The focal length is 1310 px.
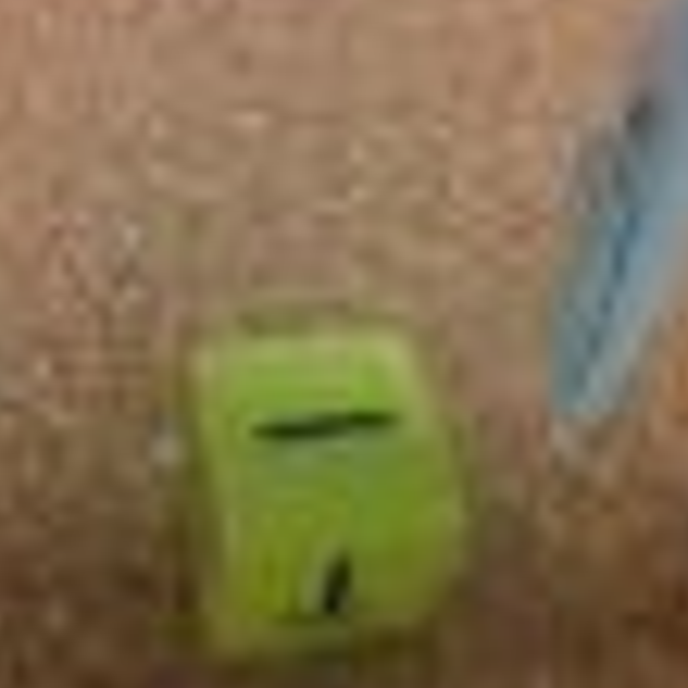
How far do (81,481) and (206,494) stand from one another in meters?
0.038

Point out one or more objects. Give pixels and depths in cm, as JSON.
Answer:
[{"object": "yellow block", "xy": [331, 494], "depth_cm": 18.1}]

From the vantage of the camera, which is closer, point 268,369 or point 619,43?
point 268,369

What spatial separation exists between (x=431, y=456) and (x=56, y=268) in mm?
90

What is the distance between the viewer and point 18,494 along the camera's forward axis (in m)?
0.212

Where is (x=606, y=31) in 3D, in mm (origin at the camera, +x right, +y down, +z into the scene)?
(60, -72, 306)

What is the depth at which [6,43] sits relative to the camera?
0.900 ft

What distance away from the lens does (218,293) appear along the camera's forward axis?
24.3cm

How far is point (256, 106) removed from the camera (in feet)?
0.900

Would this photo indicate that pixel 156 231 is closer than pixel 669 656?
No

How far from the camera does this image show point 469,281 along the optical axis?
25.4cm

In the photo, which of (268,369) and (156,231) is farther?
(156,231)

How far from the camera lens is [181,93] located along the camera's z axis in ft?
0.896

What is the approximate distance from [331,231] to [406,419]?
0.075 metres

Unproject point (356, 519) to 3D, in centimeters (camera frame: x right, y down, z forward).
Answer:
(0.2, 2.4, 17.9)

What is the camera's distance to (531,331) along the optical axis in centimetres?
24.9

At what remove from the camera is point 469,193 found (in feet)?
0.879

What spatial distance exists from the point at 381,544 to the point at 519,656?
0.139 feet
